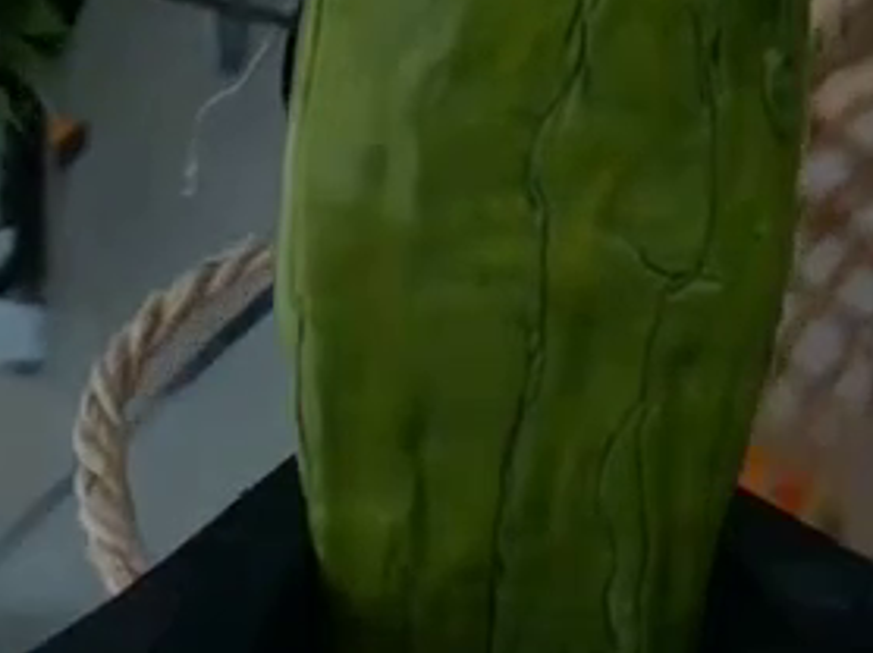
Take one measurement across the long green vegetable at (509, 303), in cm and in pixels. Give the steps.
Physical span: about 3.5 cm
Endpoints: (282, 286), (776, 325)
Span in the image = sqrt((776 - 282)^2 + (325 - 286)^2) = 496 px
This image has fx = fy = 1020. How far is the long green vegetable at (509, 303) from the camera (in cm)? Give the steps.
Depth = focal length * physical span / span in the image = 1020 * 3.5 / 496 = 7.2 cm
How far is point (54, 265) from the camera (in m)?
4.126
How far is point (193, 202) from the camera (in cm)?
318.3
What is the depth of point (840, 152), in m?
0.282
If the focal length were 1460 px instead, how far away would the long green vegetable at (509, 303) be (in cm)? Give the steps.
Depth = focal length * physical span / span in the image = 1460 * 3.5 / 496 = 10.3 cm
